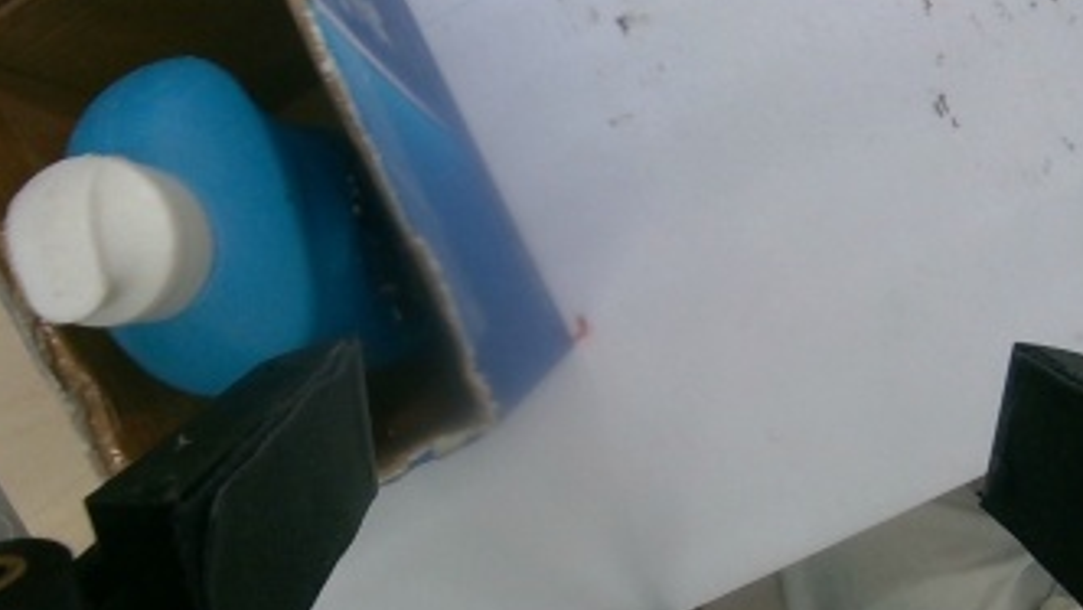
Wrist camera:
Is a small cleared corner of the counter enough for the white cap at (x=109, y=233) if it's enough for the bottle at (x=190, y=236)? -> Yes.
Is the arm more likely to bump nearby things while moving the white cap at (x=109, y=233) than while moving the bottle at (x=190, y=236)? -> No.
If a curtain were drawn across the photo starting from the right edge, would the white cap at (x=109, y=233) be hidden before the centre is? -> No.
